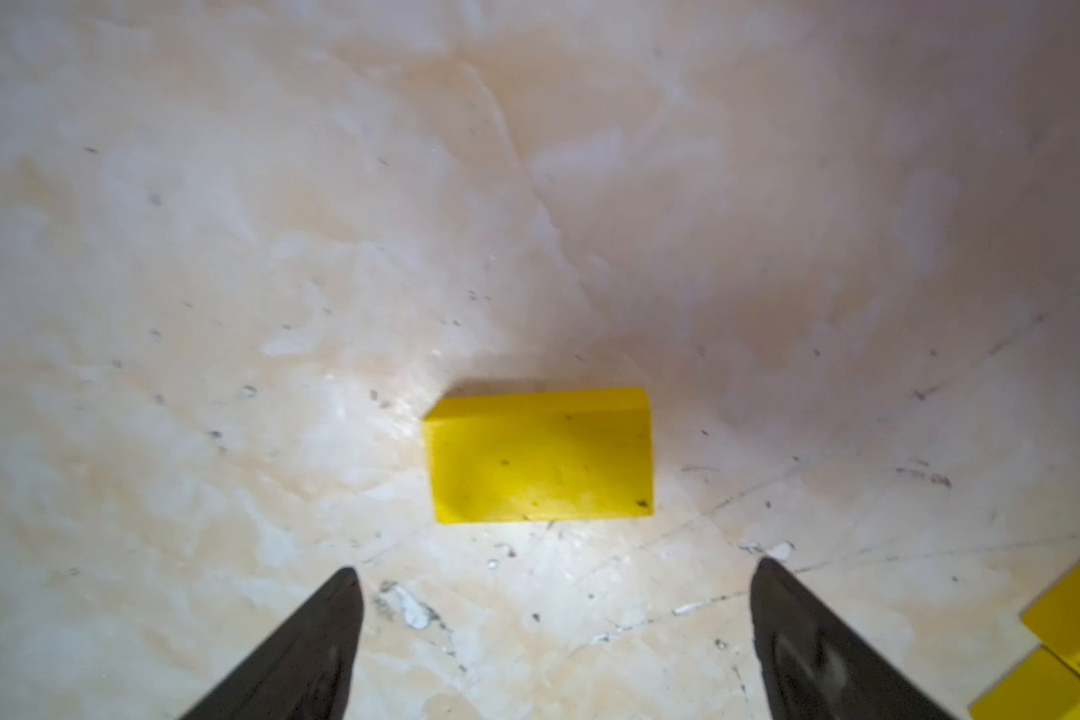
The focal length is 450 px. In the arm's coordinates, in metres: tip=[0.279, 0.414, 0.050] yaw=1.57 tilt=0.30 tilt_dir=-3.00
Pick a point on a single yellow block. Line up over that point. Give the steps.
Single yellow block: at (540, 460)
Where the gripper would land: (553, 528)
Error right in the picture: about -0.004 m
Error up in the picture: about 0.019 m
Picture right, in the arm's axes = (cos(yaw), sin(yaw)) = (cos(1.57), sin(1.57)) = (0.001, 1.000)
Picture up, in the arm's axes = (-sin(yaw), cos(yaw)) = (-1.000, 0.001)
Move = error right * picture right + error up * picture up = -0.004 * (0.001, 1.000) + 0.019 * (-1.000, 0.001) = (-0.019, -0.004) m
Target = tip + move = (0.279, 0.414) + (-0.019, -0.004) = (0.260, 0.410) m
Distance to move = sqrt((-0.019)^2 + (-0.004)^2) = 0.019 m
Already lined up (within 0.02 m)? 0.019 < 0.02, so yes
